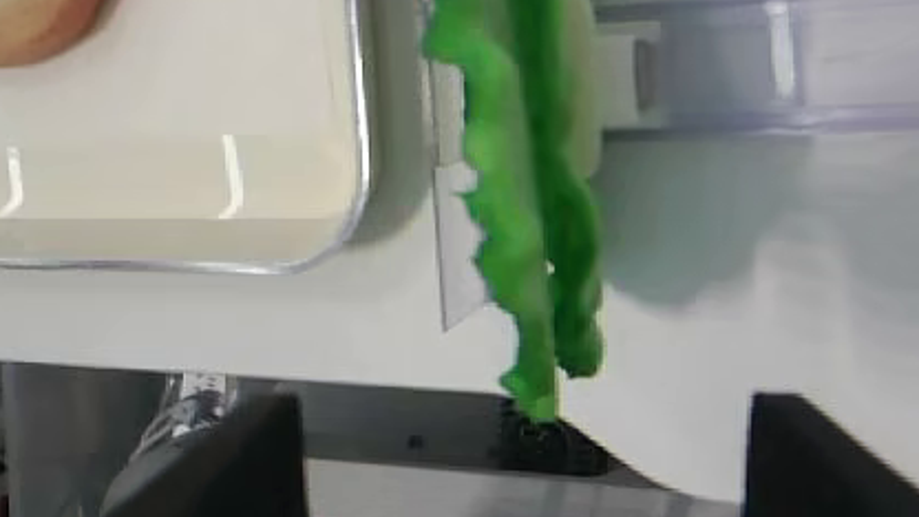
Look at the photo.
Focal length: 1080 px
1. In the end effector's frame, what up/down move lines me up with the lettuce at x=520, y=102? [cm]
2.9 cm up.
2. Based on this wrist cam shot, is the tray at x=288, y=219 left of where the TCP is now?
yep
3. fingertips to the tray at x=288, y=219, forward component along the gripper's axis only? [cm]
Approximately 18.6 cm.
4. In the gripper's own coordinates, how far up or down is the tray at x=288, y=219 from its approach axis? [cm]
4.0 cm down.
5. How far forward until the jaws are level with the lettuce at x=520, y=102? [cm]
About 5.1 cm.
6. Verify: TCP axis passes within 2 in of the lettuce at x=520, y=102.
yep
